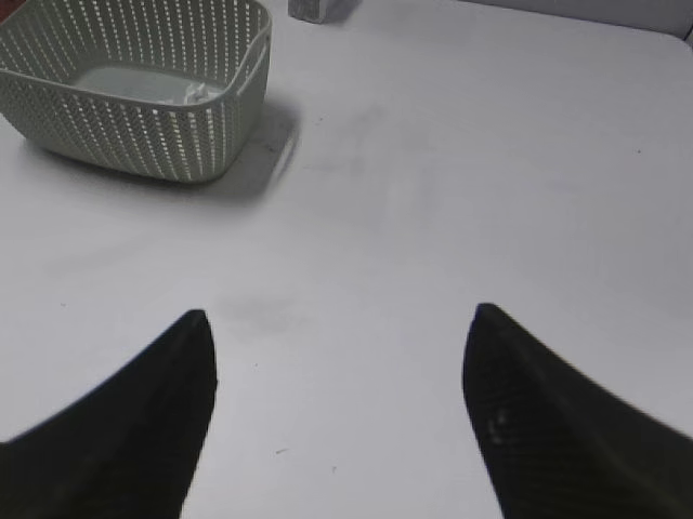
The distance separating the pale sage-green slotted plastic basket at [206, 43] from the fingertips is 41.8 cm.
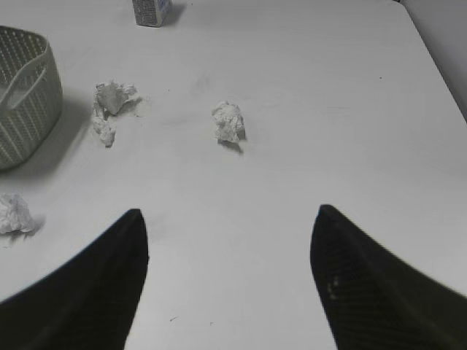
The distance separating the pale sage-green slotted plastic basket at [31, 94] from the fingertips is 30.5 cm.
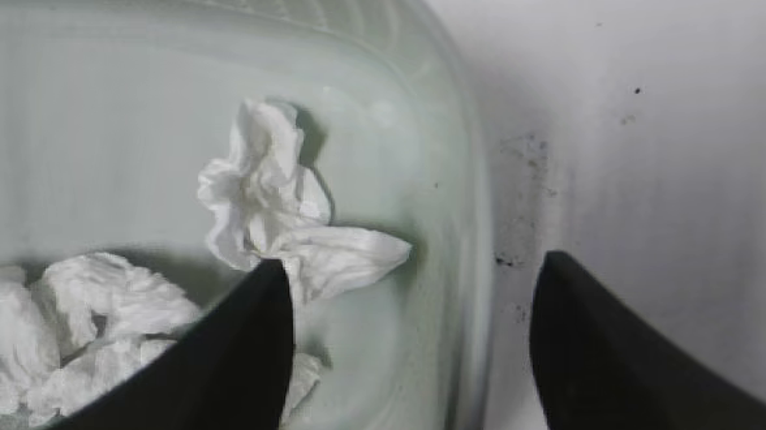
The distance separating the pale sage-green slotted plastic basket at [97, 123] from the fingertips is 11.9 cm.
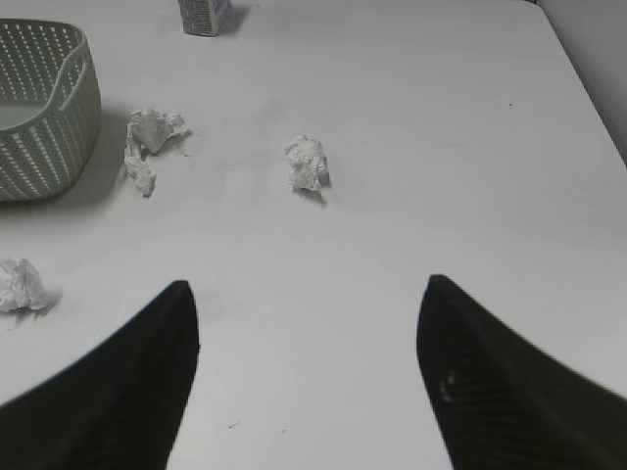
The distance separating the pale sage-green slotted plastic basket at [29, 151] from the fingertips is 31.3 cm.
